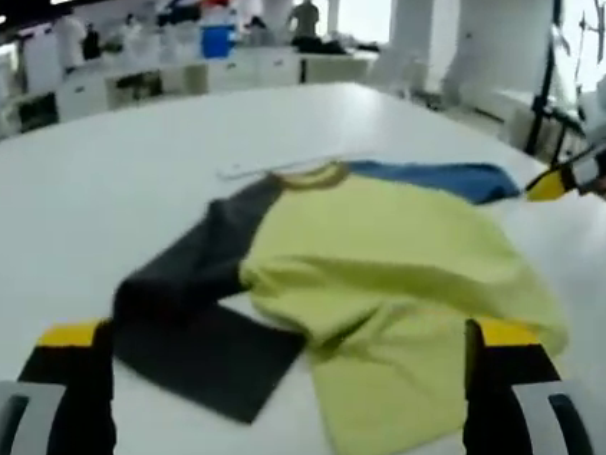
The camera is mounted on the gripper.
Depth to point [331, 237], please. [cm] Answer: 34.7
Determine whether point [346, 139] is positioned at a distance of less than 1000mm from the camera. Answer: yes
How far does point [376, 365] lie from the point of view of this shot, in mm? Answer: 222
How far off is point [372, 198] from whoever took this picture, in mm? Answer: 422
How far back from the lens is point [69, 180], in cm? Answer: 42.8
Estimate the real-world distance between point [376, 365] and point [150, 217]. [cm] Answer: 31.8
